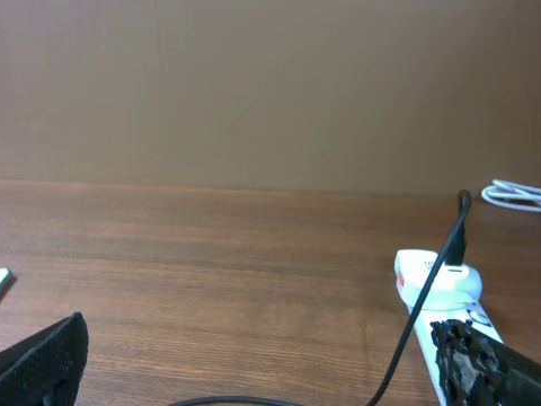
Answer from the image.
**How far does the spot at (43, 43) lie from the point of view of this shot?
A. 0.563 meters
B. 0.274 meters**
A

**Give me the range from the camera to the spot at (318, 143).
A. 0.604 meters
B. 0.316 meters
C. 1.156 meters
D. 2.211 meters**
A

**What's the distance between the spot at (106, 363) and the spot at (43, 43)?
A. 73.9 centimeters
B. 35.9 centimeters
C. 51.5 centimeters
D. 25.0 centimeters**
C

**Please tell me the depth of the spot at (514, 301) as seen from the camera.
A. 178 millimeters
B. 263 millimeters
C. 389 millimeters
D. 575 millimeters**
C

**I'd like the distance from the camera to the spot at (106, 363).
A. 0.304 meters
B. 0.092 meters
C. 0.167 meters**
A

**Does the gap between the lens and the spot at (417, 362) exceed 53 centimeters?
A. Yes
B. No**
B

